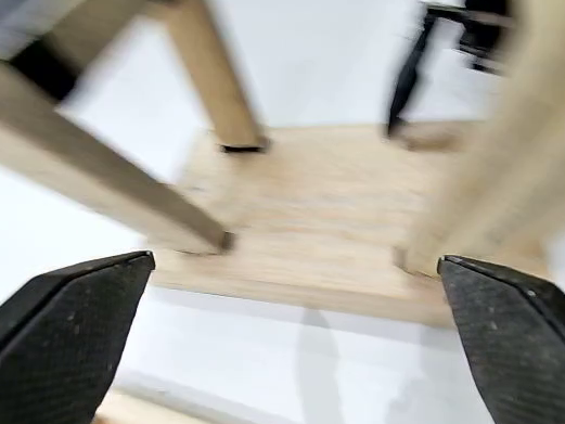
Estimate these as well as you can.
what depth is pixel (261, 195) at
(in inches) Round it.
Estimated at 9 in.
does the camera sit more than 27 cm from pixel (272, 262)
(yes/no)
No.
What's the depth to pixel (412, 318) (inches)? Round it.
Depth: 6 in.
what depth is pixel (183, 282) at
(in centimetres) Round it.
Pixel (183, 282) sits about 20 cm away.
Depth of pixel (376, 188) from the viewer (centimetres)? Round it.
Estimated at 20 cm.
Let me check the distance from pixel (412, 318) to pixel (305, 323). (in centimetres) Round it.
Roughly 6 cm.
